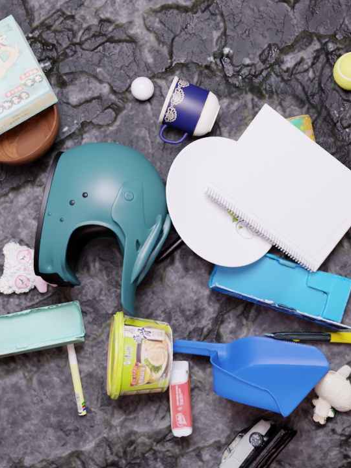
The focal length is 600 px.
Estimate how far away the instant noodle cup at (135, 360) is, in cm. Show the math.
Edges: (116, 312), (116, 399)
True span across the view ≈ 14.8 cm
Apparent span = 399 - 312 = 87 px
Distance from the camera = focal length × true span / apparent span = 600 × 14.8 / 87 = 102.1 cm
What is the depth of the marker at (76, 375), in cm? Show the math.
Edges: (69, 343), (83, 415)
True span across the view ≈ 13.2 cm
Apparent span = √((83 - 69)² + (415 - 343)²) = 73 px
Distance from the camera = focal length × true span / apparent span = 600 × 13.2 / 73 = 108.5 cm
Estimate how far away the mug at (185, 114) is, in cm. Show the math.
Edges: (195, 85), (170, 144)
True span across the view ≈ 11.1 cm
Apparent span = √((195 - 170)² + (144 - 85)²) = 64 px
Distance from the camera = focal length × true span / apparent span = 600 × 11.1 / 64 = 104.1 cm
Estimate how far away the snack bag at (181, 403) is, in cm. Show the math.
Edges: (177, 360), (182, 436)
True span across the view ≈ 13.3 cm
Apparent span = √((182 - 177)² + (436 - 360)²) = 76 px
Distance from the camera = focal length × true span / apparent span = 600 × 13.3 / 76 = 105.0 cm
